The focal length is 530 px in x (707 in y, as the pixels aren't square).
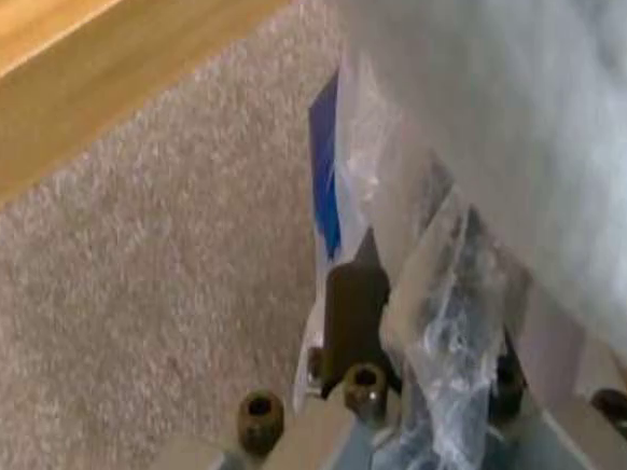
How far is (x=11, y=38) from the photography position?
22.9 cm

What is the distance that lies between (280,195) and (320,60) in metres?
0.075

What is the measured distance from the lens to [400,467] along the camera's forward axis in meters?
0.097

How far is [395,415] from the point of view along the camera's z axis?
9.9cm

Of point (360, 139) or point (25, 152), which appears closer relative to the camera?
point (360, 139)

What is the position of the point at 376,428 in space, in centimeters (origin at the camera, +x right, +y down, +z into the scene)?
(1.2, 2.7, 9.7)

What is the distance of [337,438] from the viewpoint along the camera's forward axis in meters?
0.085

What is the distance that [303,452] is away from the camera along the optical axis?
8.2 cm

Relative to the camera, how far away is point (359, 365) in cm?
10.3

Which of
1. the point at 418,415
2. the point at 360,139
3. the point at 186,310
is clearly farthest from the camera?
the point at 186,310

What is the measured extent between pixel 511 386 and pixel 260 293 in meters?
0.233

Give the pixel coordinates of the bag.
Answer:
(447, 331)

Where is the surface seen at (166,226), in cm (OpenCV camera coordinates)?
(-8.6, -0.3, 31.7)

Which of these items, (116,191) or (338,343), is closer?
(338,343)

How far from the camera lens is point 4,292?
11.60 inches

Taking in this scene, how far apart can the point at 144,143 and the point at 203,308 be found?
82 mm

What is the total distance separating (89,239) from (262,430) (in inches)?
9.69

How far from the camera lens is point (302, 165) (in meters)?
0.338
